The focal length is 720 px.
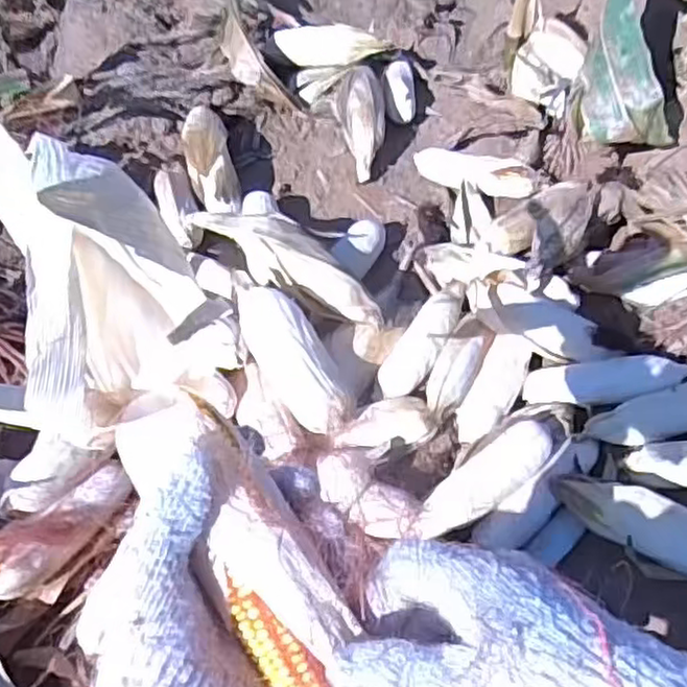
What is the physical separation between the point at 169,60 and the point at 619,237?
836mm

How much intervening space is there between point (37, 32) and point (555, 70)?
968mm

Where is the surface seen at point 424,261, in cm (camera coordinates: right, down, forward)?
(11.2, -11.4, 99.7)

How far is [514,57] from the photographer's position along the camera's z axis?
3.963ft

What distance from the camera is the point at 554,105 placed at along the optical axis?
1.076 meters

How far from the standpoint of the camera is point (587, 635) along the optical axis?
261 mm

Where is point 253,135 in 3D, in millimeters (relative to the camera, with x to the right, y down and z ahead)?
(-146, -336, 1161)

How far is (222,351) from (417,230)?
384 mm

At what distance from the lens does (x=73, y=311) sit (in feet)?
0.807

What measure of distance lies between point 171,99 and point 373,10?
483 mm

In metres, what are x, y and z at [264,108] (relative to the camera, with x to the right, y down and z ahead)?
(-0.132, -0.393, 1.202)

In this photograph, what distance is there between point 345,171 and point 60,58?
61.2cm

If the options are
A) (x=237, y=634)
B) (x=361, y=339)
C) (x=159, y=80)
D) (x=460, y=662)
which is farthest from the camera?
(x=159, y=80)

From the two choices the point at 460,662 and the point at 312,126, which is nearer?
the point at 460,662

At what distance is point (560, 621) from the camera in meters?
0.266

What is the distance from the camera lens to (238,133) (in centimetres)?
115.4

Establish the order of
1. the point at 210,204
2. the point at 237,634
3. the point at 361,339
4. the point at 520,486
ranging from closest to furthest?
the point at 237,634 < the point at 520,486 < the point at 361,339 < the point at 210,204

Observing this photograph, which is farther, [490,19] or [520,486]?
[490,19]

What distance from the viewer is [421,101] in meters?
1.227

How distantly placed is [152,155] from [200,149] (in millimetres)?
132

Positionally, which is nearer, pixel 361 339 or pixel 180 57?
pixel 361 339

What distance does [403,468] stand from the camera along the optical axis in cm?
84.6

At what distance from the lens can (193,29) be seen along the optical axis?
1365mm
